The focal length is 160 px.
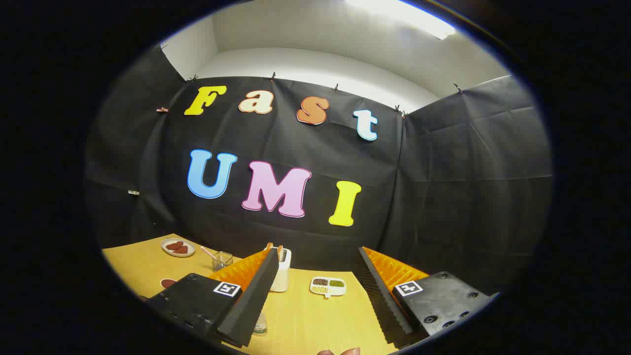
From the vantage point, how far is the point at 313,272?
72.2cm

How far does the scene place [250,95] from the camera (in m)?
0.877

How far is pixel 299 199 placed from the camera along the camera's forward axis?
33.45 inches

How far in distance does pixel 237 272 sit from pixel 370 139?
42.52 inches

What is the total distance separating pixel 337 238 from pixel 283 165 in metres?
0.557

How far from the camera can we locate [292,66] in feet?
3.718

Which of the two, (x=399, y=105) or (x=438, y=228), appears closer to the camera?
(x=438, y=228)

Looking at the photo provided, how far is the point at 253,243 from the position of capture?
30.49 inches

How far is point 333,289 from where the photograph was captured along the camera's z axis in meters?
0.553

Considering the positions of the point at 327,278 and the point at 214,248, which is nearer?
the point at 327,278

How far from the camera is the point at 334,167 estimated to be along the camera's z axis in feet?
3.020

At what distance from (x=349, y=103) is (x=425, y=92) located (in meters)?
1.623

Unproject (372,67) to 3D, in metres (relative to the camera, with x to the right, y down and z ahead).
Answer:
(0.661, -1.679, 1.421)

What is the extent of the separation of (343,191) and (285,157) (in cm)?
39.7

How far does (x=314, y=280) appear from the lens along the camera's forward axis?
617 mm

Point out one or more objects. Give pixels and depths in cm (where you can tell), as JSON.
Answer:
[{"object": "table", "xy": [315, 320]}, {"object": "ceiling light", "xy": [404, 14]}, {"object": "toaster", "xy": [283, 270], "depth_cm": 47.7}]

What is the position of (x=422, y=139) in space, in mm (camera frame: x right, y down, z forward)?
(704, -353, 911)

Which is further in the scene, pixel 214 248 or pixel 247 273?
pixel 214 248
